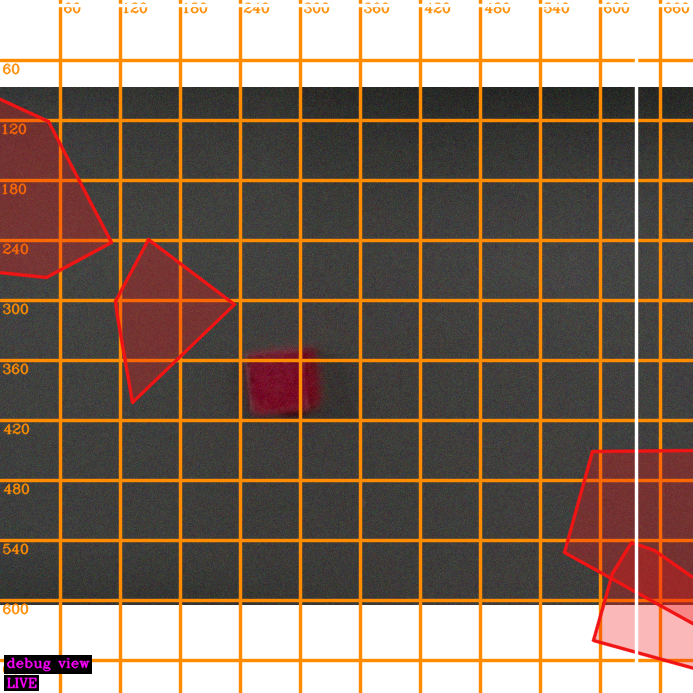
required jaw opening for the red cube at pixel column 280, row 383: 0.04 m
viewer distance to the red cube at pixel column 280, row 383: 0.55 m
